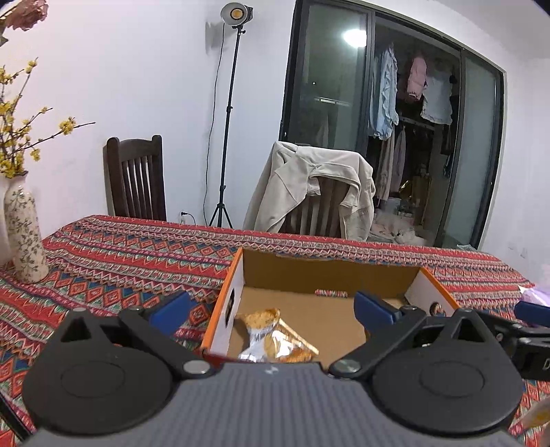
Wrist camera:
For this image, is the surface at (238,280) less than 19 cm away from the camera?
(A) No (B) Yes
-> (A)
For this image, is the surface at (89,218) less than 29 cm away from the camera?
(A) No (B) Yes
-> (A)
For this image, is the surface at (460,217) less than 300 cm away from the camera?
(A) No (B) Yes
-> (B)
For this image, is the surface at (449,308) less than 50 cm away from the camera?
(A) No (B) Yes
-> (B)
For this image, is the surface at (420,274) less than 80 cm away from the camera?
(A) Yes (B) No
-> (A)
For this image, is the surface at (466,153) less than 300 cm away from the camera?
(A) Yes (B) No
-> (A)
